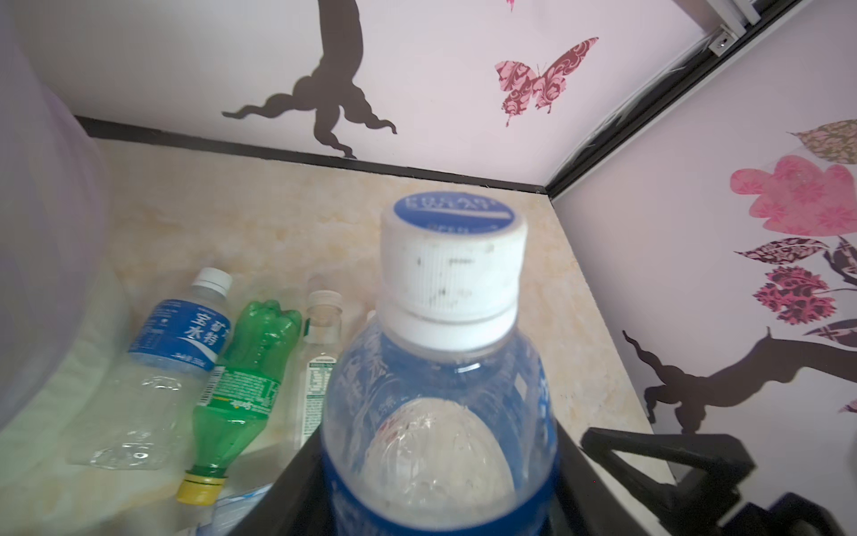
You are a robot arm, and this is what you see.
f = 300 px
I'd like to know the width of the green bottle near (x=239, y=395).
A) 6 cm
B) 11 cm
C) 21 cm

A)

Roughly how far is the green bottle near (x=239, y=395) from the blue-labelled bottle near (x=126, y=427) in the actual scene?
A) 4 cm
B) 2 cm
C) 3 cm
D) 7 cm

D)

